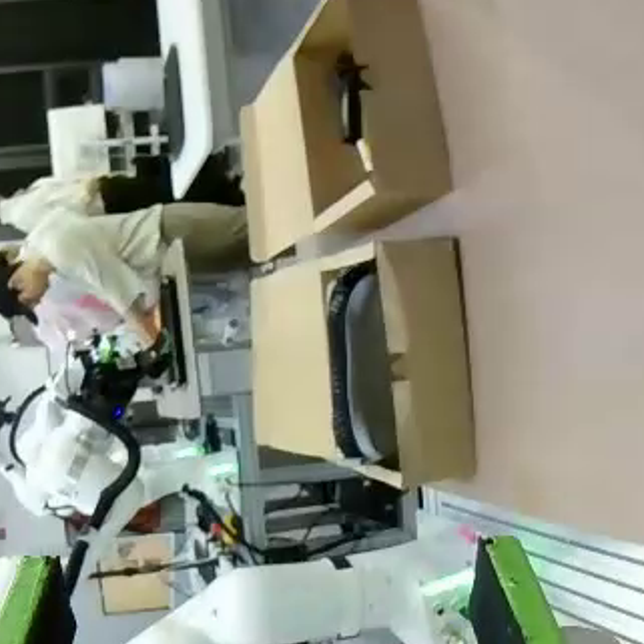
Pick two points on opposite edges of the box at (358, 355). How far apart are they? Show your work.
True size: about 23.8 cm
Endpoints: (349, 251), (369, 476)
Size in pixels = sqrt((369 - 349)^2 + (476 - 251)^2) = 226 px
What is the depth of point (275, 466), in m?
2.471
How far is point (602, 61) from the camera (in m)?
0.448
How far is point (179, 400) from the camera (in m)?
2.568
